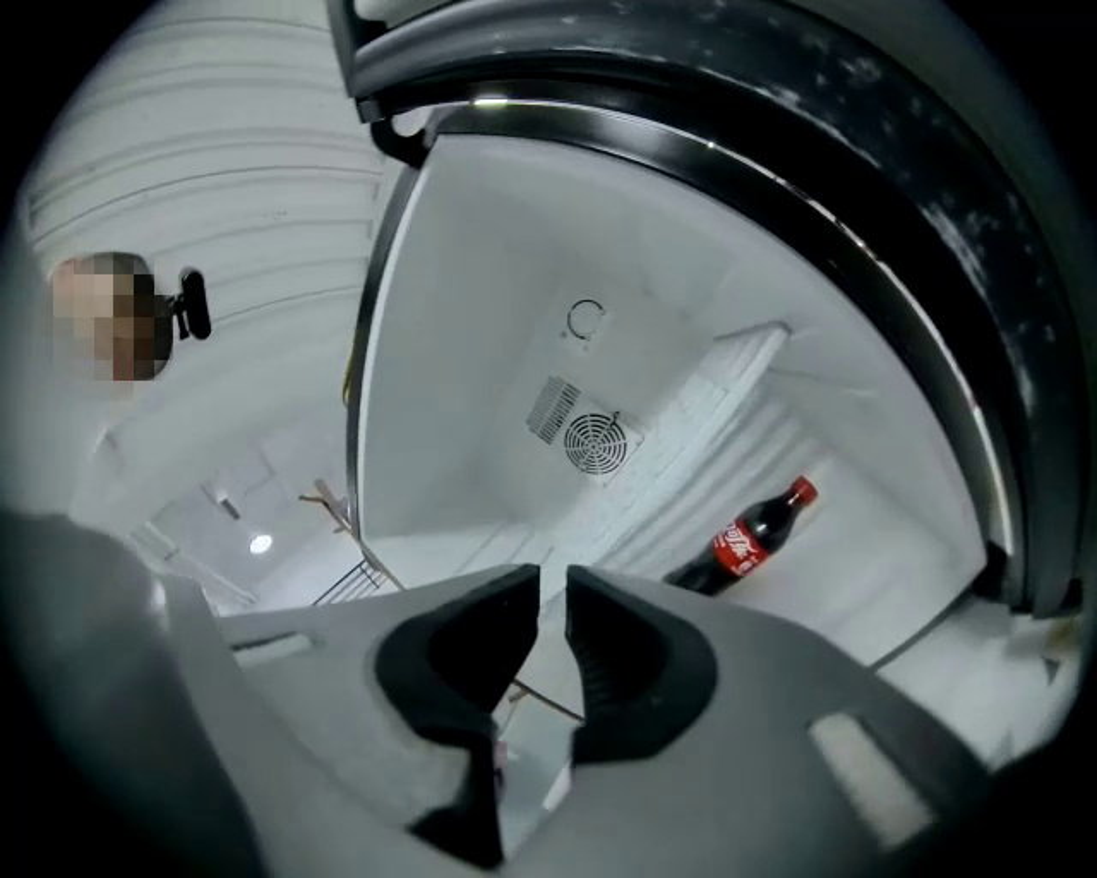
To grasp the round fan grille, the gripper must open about 8.5 cm.
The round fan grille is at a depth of 32.7 cm.
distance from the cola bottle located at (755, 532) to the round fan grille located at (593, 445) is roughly 21.7 cm
